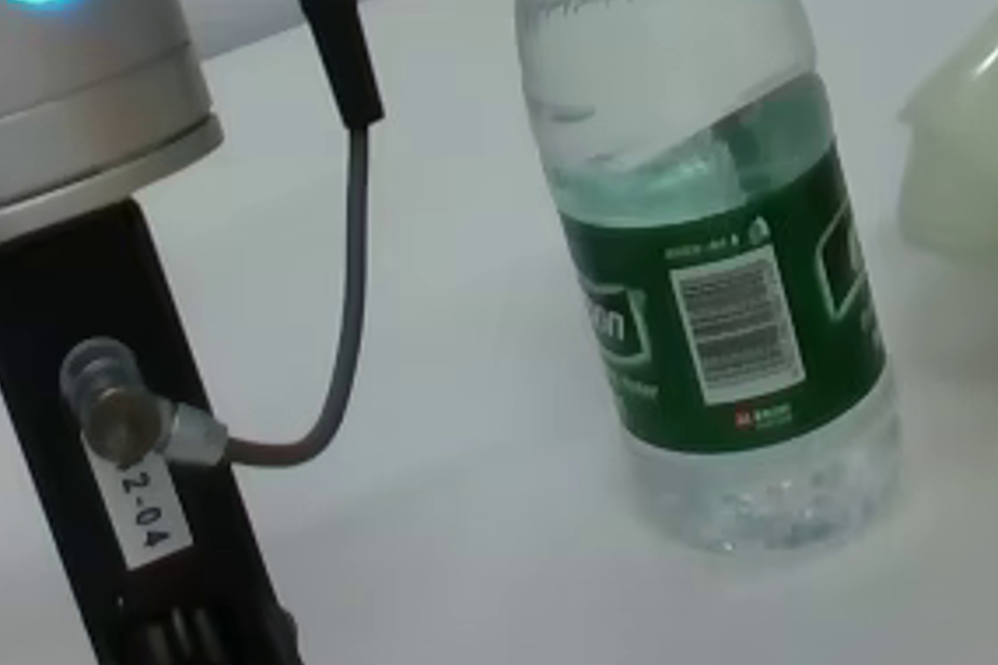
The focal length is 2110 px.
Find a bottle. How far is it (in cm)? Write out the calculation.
Position in the image: (705, 246)
Opposite edges: (540, 165), (824, 91)
Size in pixels = sqrt((824 - 540)**2 + (165 - 91)**2) = 293 px
True size ~ 5.9 cm
Distance = focal length * true size / size in pixels = 2110 * 5.9 / 293 = 42.5 cm
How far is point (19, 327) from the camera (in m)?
0.285
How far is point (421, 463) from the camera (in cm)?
52.1
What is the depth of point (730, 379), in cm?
42.3
